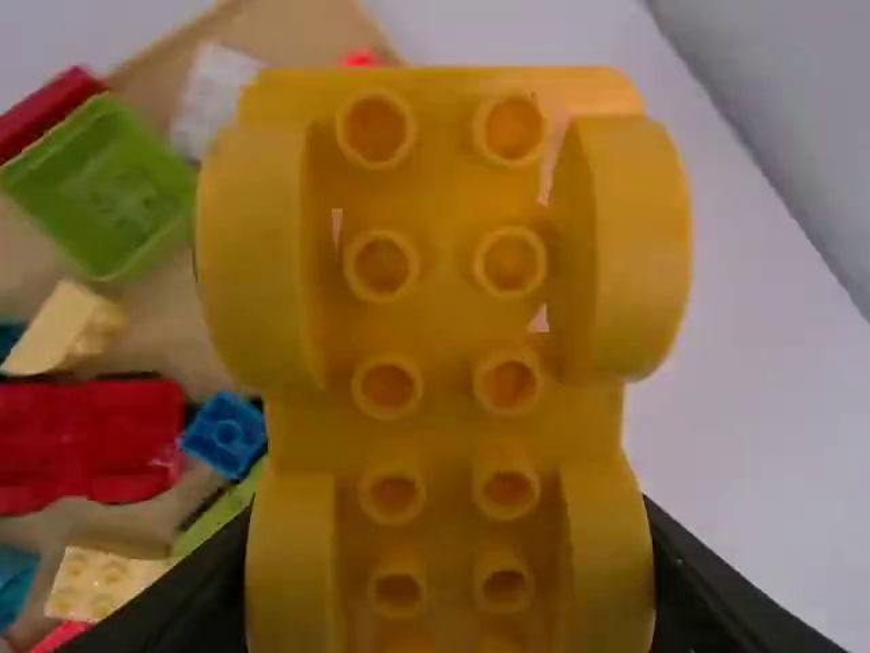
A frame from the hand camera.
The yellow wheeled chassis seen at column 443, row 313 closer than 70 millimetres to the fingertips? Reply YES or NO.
YES
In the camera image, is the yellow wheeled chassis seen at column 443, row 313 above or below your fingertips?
above
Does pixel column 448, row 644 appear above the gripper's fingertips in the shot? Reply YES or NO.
NO
